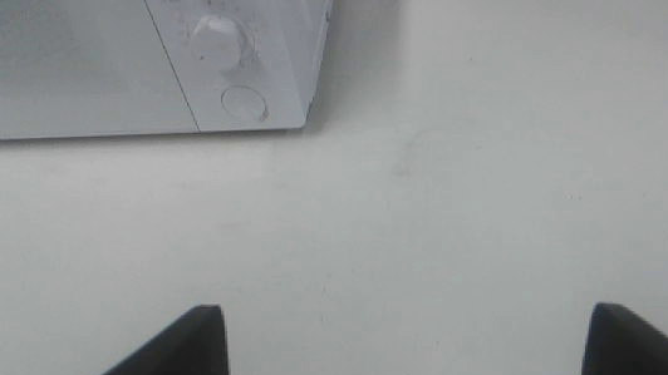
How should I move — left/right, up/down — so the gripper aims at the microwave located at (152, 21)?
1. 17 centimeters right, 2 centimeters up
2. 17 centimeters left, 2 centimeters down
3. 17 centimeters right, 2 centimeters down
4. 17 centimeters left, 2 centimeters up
4
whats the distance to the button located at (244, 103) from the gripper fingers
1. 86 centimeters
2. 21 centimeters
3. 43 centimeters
3
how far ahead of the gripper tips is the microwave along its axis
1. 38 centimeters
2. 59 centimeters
1
